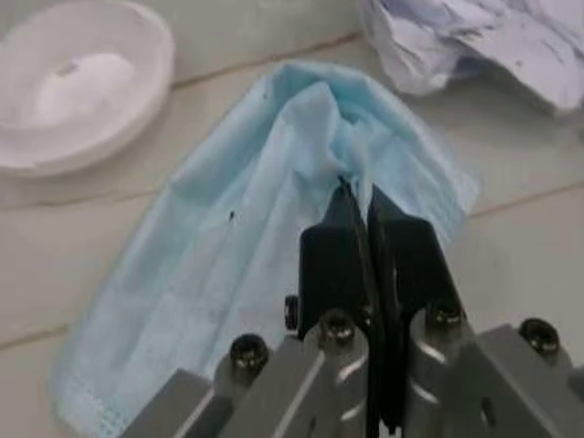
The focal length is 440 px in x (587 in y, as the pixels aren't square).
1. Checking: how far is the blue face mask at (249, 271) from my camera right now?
6 in
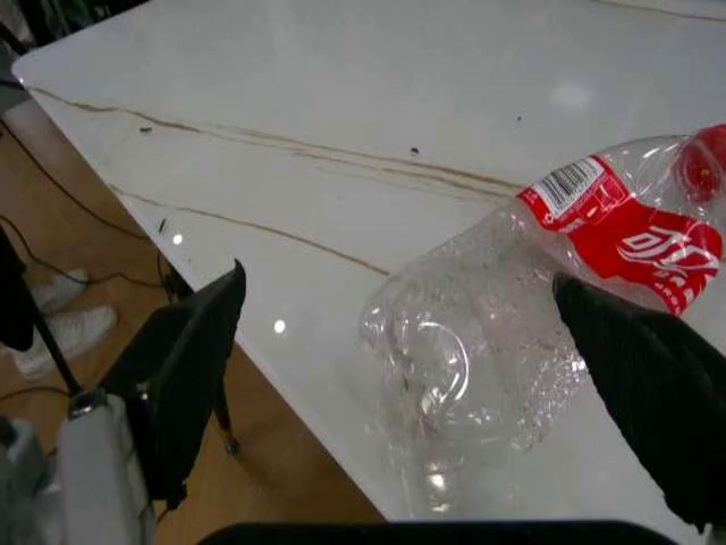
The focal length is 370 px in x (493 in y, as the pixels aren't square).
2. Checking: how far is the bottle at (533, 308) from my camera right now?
8 in
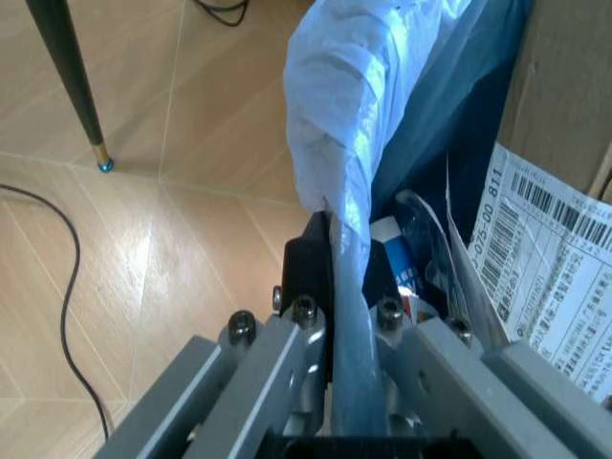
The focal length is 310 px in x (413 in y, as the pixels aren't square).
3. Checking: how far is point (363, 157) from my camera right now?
4 in
